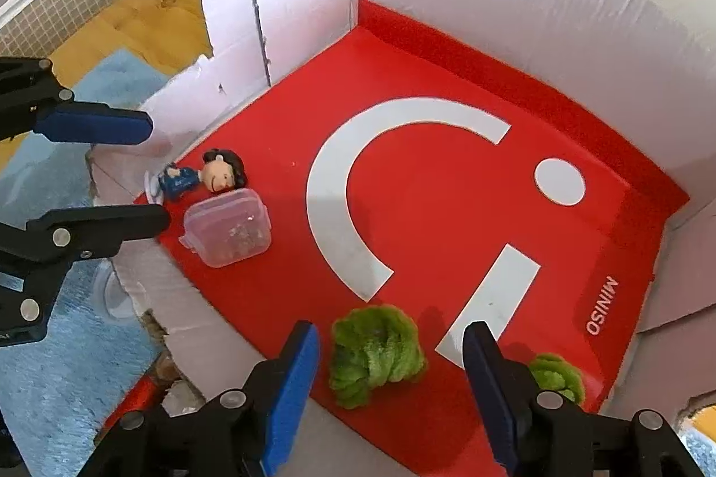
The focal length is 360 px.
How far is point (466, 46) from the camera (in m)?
0.23
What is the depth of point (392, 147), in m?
0.21
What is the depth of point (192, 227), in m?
0.15
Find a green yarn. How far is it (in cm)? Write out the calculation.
Pixel: (377, 344)
Edges: (330, 372), (416, 327)
Size in the image = √((416 - 330)² + (372 - 327)²) = 97 px
Physical size ≈ 4.1 cm
Distance = focal length × physical size / size in the image = 360 × 4.1 / 97 = 15.2 cm
